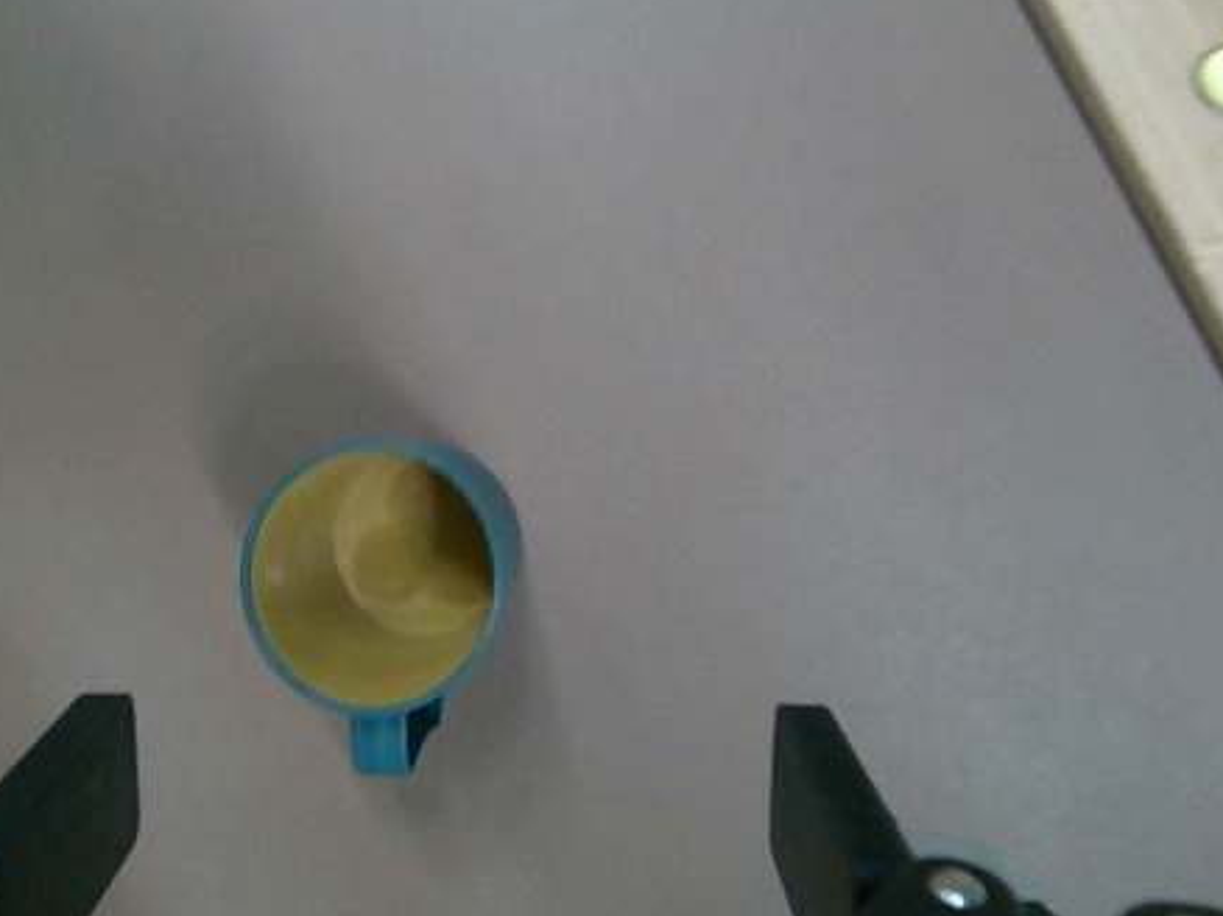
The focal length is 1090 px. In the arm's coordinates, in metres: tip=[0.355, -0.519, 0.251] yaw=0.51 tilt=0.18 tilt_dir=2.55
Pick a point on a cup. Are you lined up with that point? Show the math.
Cup: at (383, 551)
Where the gripper would land: (555, 560)
Error right in the image ≈ -0.067 m
Error up in the image ≈ 0.004 m
Image right, in the arm's axes = (cos(yaw), sin(yaw)) = (cos(0.51), sin(0.51)) = (0.873, 0.488)
Image up, in the arm's axes = (-sin(yaw), cos(yaw)) = (-0.488, 0.873)
Move = error right × image right + error up × image up = -0.067 × (0.873, 0.488) + 0.004 × (-0.488, 0.873) = (-0.060, -0.029) m
Target = tip + move = (0.355, -0.519) + (-0.060, -0.029) = (0.295, -0.548) m
Distance to move = √((-0.060)² + (-0.029)²) = 0.067 m
Lined up (within 0.02 m)? 0.067 ≥ 0.02, so no
